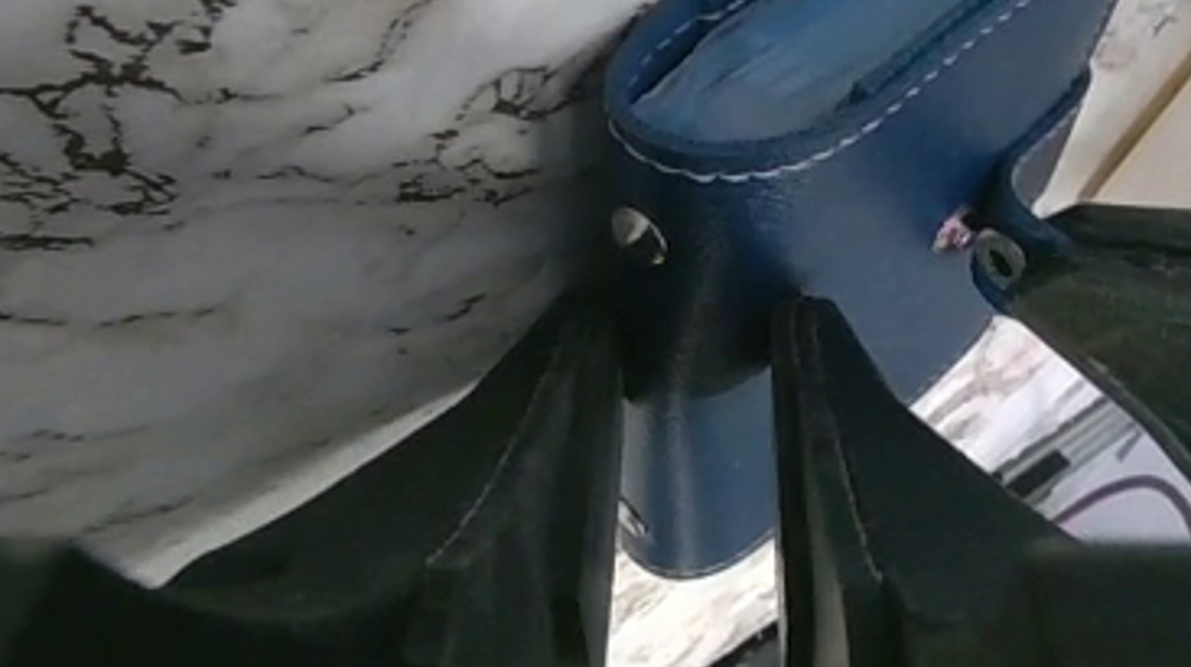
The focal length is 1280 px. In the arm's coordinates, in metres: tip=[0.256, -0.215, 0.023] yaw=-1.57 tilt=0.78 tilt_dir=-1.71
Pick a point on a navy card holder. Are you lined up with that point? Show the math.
Navy card holder: pixel (821, 105)
Where the gripper would land, going straight down: (698, 323)
Error right in the picture ~ 0.012 m
Error up in the picture ~ 0.037 m
Picture right, in the arm's axes = (cos(yaw), sin(yaw)) = (cos(-1.57), sin(-1.57)) = (0.001, -1.000)
Picture up, in the arm's axes = (-sin(yaw), cos(yaw)) = (1.000, 0.001)
Move = error right * picture right + error up * picture up = 0.012 * (0.001, -1.000) + 0.037 * (1.000, 0.001) = (0.037, -0.012) m
Target = tip + move = (0.256, -0.215) + (0.037, -0.012) = (0.293, -0.227) m
Distance to move = sqrt(0.037**2 + (-0.012)**2) = 0.039 m
Lined up (within 0.02 m)? 0.039 >= 0.02, so no
